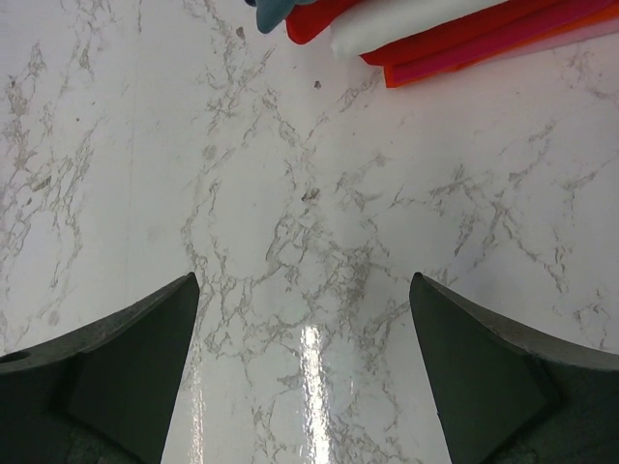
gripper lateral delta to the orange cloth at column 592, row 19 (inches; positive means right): 6.1
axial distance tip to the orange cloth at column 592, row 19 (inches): 5.2
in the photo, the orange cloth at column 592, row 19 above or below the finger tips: above
